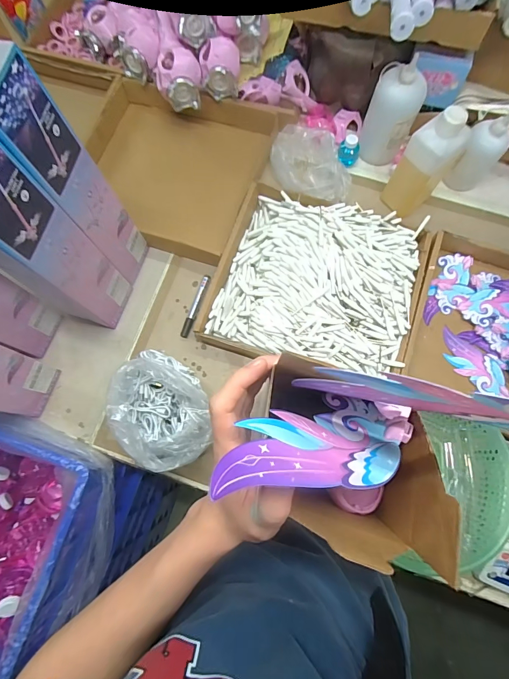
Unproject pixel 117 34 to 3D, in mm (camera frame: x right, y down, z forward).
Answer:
(-317, -706, 831)

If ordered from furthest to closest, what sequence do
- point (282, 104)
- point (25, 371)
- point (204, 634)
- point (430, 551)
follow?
point (282, 104), point (25, 371), point (204, 634), point (430, 551)

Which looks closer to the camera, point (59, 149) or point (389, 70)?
point (59, 149)

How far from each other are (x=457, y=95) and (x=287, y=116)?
1.109ft

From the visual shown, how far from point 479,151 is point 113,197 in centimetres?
70.7

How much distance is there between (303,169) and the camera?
775 mm

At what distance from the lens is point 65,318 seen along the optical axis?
2.420 ft

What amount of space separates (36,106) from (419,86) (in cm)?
63.5

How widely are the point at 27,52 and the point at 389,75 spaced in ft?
2.672

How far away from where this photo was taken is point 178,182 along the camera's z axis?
841 millimetres

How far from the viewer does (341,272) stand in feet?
2.183

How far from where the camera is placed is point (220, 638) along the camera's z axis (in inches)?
10.09

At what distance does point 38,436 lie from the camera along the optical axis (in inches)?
24.62

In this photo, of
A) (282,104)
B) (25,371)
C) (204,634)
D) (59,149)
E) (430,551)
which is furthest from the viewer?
(282,104)

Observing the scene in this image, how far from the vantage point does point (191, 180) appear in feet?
2.766

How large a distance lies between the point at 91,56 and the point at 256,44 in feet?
1.409

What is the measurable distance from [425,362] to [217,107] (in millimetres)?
715

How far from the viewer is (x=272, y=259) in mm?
706

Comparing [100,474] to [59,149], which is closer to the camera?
[59,149]

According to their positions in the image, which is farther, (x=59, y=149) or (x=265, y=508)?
(x=59, y=149)

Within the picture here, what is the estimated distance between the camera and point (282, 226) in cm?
71.5

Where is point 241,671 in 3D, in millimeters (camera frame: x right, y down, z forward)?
(-9, 216, 234)

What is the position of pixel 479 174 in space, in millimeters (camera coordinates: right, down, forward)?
(480, -354, 767)
